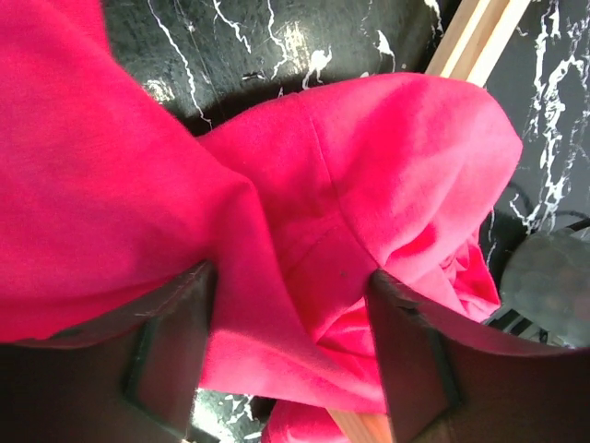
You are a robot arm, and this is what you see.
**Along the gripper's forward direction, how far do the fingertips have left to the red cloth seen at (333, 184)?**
Around 1.9 centimetres

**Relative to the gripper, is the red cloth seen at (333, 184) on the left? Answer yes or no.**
No

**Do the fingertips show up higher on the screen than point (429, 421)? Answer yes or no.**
Yes

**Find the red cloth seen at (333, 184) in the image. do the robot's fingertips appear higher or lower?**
Lower

